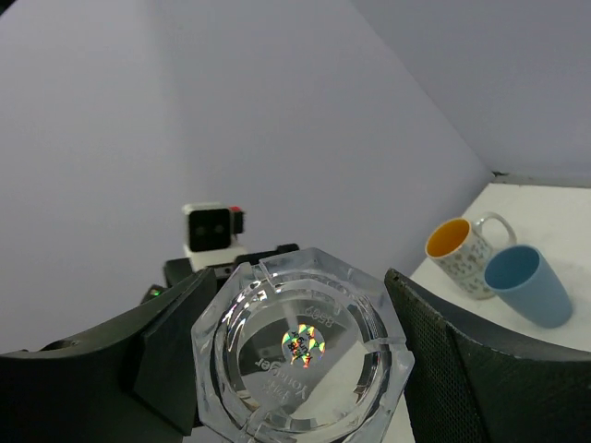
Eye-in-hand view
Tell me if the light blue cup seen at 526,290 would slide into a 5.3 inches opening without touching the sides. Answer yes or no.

yes

